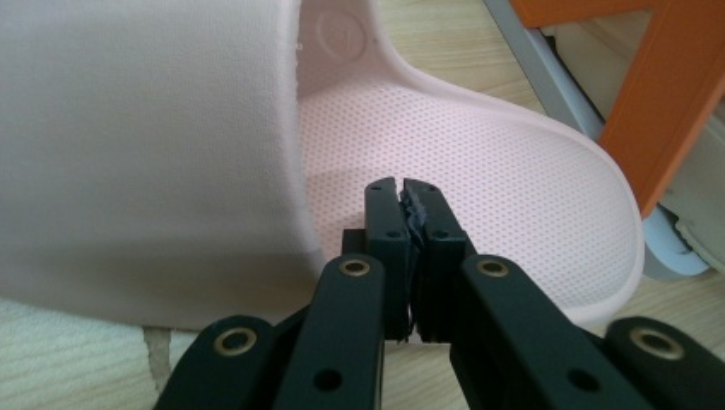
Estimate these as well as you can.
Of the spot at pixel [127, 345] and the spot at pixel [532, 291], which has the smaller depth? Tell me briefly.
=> That's the spot at pixel [532, 291].
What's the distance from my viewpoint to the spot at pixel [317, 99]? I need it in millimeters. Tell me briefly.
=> Looks like 136 mm.
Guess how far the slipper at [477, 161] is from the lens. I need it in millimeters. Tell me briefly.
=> The depth is 130 mm.
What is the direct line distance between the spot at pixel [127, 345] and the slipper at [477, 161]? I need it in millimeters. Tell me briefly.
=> Straight line: 125 mm.
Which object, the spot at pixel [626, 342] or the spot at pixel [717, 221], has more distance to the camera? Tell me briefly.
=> I'd go with the spot at pixel [717, 221].
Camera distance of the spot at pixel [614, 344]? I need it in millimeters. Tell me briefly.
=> That's 56 mm.
